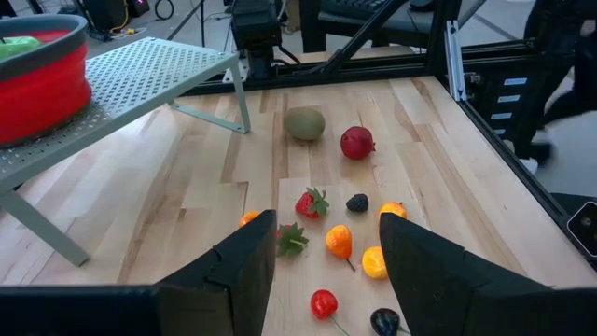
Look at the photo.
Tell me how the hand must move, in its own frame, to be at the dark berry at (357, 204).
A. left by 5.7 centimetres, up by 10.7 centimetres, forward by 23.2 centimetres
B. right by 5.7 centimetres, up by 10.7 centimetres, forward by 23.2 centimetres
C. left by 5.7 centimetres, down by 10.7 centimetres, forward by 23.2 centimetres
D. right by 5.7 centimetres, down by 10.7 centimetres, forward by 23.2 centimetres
D
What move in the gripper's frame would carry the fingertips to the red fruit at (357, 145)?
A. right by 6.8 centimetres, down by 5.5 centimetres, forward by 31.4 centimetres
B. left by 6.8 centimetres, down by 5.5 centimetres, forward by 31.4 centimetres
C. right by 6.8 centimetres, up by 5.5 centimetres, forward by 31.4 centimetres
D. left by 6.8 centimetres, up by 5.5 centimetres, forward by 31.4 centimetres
A
